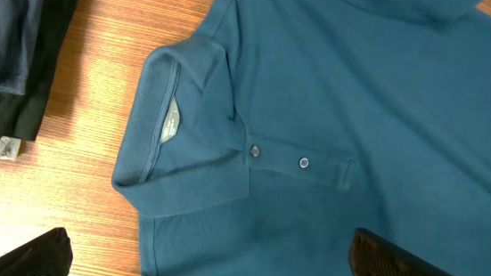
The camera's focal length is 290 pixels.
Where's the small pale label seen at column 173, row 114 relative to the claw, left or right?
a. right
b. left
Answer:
b
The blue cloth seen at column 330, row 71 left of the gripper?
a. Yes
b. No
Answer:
b
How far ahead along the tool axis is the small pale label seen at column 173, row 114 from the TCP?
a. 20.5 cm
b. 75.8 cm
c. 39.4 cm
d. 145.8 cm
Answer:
a
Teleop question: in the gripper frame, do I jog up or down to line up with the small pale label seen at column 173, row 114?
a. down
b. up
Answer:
a
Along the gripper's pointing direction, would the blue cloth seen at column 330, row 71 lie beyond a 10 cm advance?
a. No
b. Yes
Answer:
b
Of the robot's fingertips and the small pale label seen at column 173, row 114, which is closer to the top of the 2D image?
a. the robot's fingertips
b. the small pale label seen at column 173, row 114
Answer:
b
